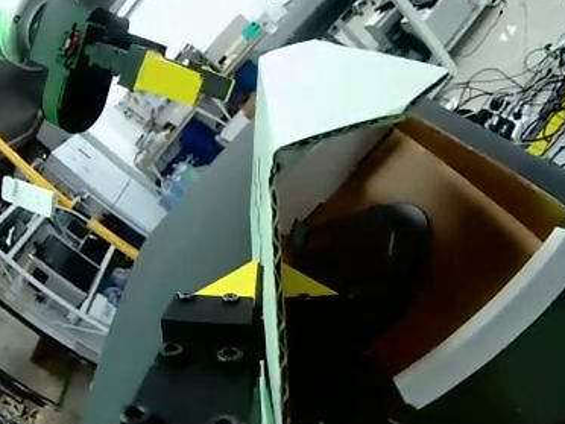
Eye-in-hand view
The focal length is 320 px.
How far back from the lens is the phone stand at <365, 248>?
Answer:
Estimated at 19.9 centimeters.
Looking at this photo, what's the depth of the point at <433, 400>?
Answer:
11.1 centimeters, roughly.
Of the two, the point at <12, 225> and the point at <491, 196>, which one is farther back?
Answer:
the point at <12, 225>
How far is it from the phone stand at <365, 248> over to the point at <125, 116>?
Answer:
536.0 centimeters
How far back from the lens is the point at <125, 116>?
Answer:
Approximately 462.2 centimeters.
